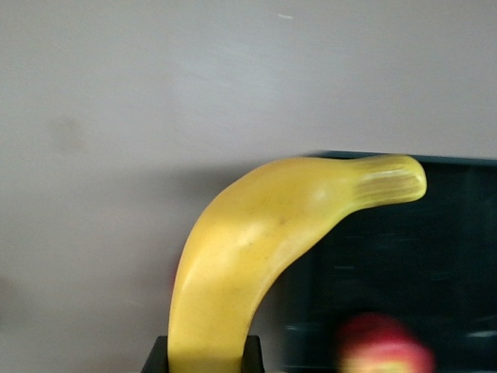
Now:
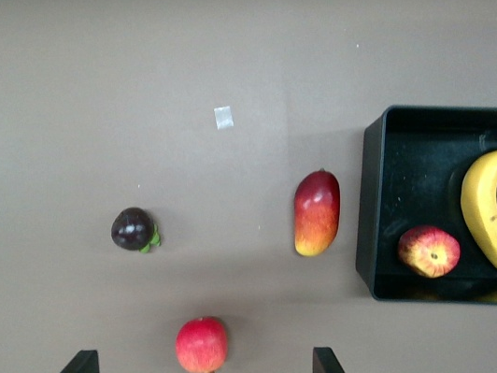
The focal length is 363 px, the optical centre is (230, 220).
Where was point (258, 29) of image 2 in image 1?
out of view
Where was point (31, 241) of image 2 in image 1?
out of view
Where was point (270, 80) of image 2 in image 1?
[138, 76]
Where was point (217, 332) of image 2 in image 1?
out of view
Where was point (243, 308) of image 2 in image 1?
out of view
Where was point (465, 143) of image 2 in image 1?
[452, 184]
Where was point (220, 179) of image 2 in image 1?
[71, 234]
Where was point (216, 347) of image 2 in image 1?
out of view
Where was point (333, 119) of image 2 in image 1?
[245, 142]
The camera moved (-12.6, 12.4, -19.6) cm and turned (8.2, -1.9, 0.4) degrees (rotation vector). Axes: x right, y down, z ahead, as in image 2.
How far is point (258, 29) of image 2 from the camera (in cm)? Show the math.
In image 1: out of view, so can't triangulate
Estimated depth ≈ 51.2 cm
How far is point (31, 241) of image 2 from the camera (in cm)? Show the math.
In image 1: out of view, so can't triangulate
Estimated depth ≈ 56.4 cm
